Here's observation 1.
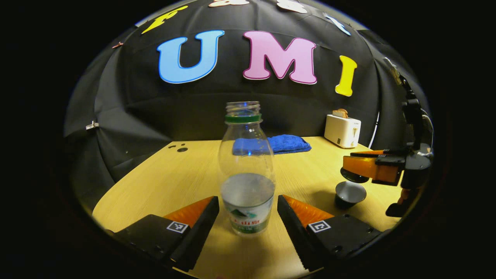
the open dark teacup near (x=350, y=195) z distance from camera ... 18.6 centimetres.
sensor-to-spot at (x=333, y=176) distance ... 30.5 centimetres.
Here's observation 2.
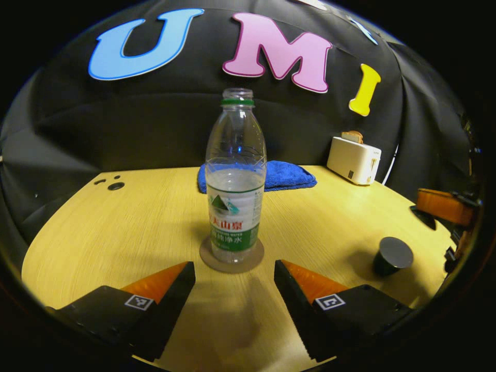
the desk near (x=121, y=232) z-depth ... 22.9 centimetres.
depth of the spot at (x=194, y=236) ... 26.0 centimetres.
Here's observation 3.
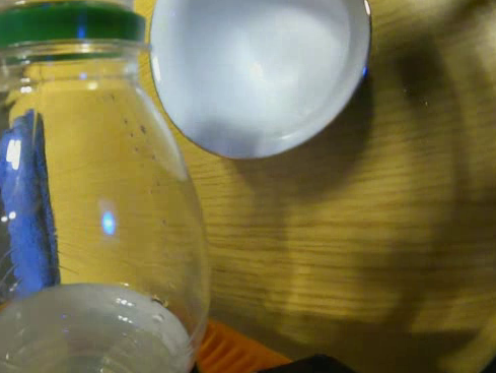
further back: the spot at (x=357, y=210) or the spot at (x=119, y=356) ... The spot at (x=357, y=210).
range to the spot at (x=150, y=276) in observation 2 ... 9.5 centimetres.
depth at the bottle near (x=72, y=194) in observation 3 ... 6.0 centimetres.
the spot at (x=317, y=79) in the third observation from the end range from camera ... 49.0 centimetres.
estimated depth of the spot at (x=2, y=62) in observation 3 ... 5.4 centimetres.
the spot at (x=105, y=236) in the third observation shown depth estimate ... 6.4 centimetres.
